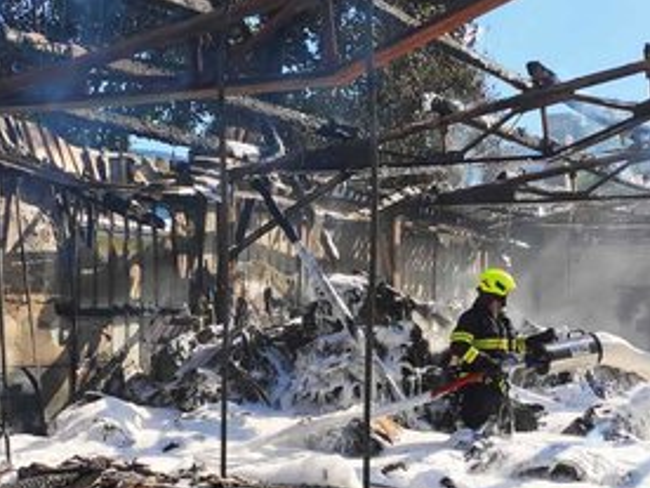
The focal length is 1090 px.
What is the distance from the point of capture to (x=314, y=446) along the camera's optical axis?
34.5 ft

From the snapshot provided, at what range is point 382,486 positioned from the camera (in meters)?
8.33

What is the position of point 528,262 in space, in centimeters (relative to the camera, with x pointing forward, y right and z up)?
(2673, 503, -48)

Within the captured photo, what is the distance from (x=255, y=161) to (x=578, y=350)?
430cm

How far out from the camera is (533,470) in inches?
357

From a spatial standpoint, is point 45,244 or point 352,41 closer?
point 352,41

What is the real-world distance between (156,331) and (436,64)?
701 centimetres

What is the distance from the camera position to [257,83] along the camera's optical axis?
7.87m

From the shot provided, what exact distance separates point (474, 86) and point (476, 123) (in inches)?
327

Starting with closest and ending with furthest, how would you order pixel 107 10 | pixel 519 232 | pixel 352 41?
pixel 352 41, pixel 107 10, pixel 519 232

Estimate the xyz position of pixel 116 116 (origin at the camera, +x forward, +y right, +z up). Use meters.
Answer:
(12.88, -2.44, 1.48)

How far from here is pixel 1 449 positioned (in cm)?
1002

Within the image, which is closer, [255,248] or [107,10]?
[107,10]

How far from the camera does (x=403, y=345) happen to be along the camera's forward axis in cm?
1272

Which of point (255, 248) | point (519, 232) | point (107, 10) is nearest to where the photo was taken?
point (107, 10)

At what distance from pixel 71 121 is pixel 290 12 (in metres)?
6.47

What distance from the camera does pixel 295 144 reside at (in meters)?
14.7

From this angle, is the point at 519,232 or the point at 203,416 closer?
the point at 203,416

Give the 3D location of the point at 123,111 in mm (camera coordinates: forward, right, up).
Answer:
(13662, -2501, 1626)

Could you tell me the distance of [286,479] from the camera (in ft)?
27.2

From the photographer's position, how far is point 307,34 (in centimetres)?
1585

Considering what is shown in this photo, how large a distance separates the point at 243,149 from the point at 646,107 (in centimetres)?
512

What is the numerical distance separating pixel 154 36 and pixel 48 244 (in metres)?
5.72
